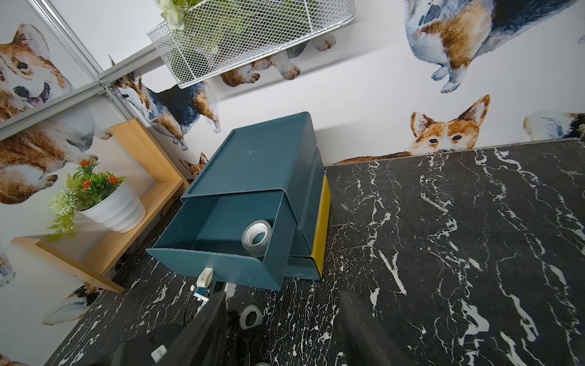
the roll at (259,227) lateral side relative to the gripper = left
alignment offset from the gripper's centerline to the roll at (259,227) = 1.6 inches to the left, 4.3 inches down
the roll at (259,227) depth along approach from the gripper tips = 7.7 inches
